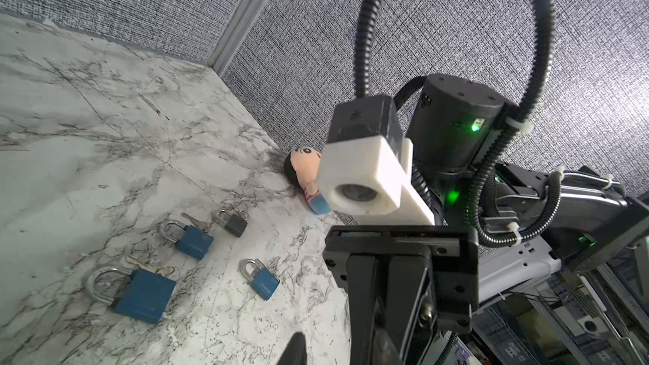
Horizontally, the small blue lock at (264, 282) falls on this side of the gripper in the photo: left
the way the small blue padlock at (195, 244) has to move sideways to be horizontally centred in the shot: right.
